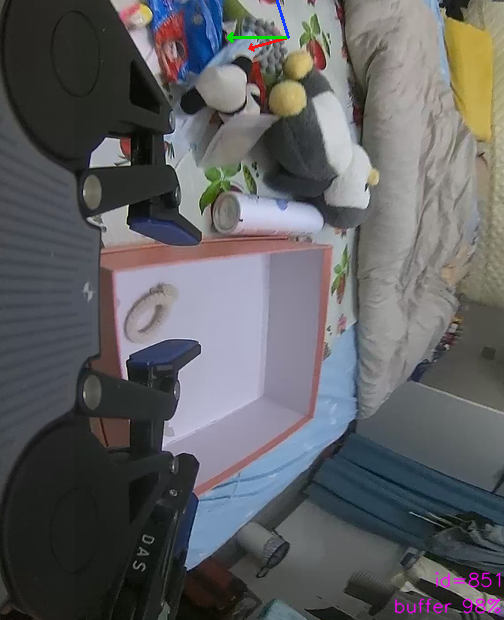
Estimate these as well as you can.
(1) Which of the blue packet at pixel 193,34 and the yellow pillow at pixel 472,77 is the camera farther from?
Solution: The yellow pillow lies farther out.
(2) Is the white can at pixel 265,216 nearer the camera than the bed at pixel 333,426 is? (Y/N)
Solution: Y
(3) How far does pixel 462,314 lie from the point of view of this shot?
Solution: Pixel 462,314 sits about 1.868 m away.
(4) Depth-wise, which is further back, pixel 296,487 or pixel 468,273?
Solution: Pixel 296,487.
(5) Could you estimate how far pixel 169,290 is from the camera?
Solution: Roughly 0.419 m from the viewpoint.
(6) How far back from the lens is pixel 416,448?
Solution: Close to 2.046 m.
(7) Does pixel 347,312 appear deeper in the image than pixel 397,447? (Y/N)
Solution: N
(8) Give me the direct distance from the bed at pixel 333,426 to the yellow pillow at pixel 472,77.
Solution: It's about 1.680 m.
